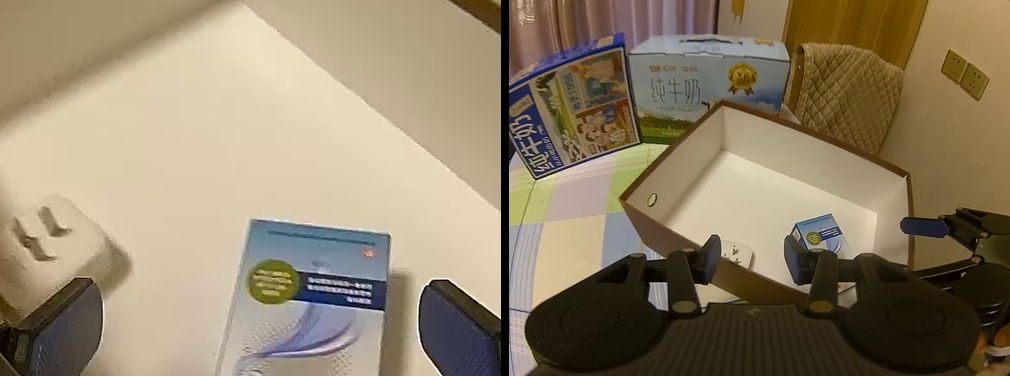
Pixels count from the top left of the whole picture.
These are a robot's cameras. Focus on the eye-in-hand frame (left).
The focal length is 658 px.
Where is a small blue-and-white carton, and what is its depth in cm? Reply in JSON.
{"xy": [307, 335], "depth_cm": 25.6}
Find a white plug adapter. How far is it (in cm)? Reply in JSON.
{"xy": [53, 243], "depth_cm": 30.4}
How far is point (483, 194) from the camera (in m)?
0.342
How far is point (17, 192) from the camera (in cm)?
36.2
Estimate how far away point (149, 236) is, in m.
0.340
